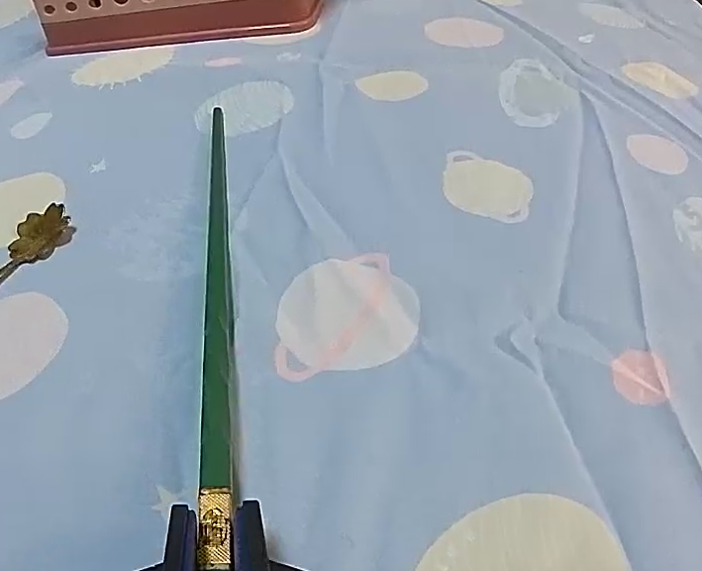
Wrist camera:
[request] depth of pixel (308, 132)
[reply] About 252 mm.
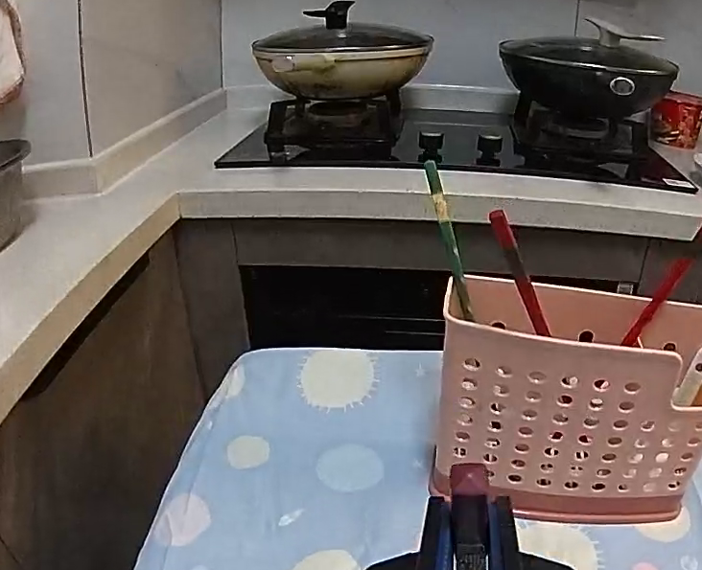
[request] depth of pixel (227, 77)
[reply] About 1314 mm.
